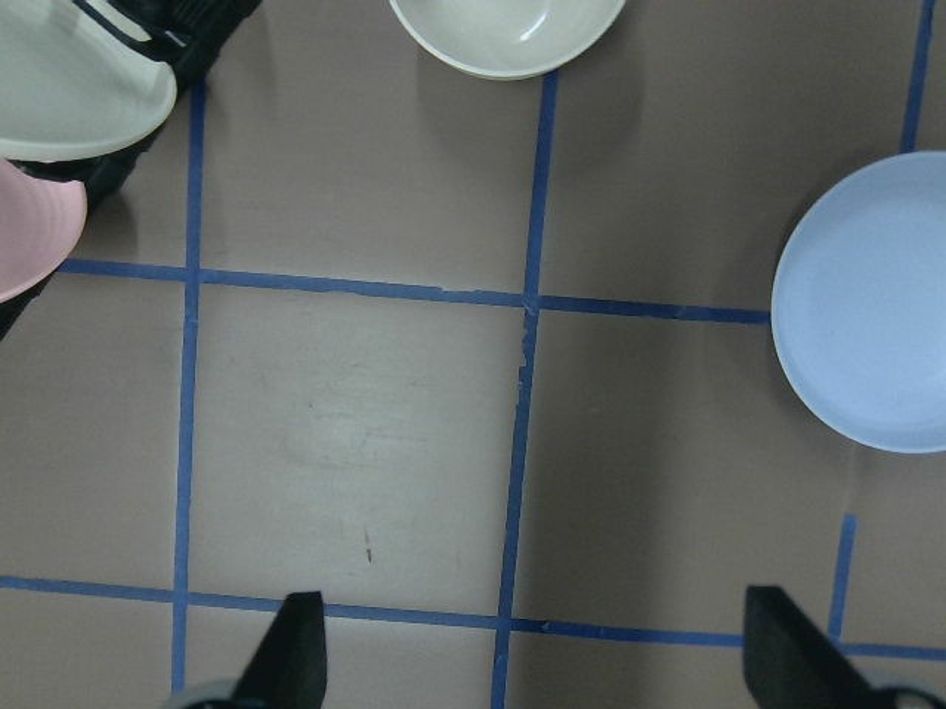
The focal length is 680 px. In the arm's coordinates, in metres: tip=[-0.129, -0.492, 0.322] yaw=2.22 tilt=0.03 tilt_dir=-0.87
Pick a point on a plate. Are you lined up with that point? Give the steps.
Plate: pixel (859, 294)
Spot straight below the gripper: (507, 387)
Error right in the image: about 0.244 m
Error up in the image: about 0.063 m
Image right, in the arm's axes = (cos(yaw), sin(yaw)) = (cos(2.22), sin(2.22)) = (-0.605, 0.797)
Image up, in the arm's axes = (-sin(yaw), cos(yaw)) = (-0.797, -0.605)
Move = error right * image right + error up * image up = 0.244 * (-0.605, 0.797) + 0.063 * (-0.797, -0.605) = (-0.198, 0.156) m
New position = tip + move = (-0.129, -0.492) + (-0.198, 0.156) = (-0.327, -0.336) m
Length of the move = sqrt((-0.198)^2 + 0.156^2) = 0.252 m
Lined up (within 0.02 m)? 0.252 >= 0.02, so no
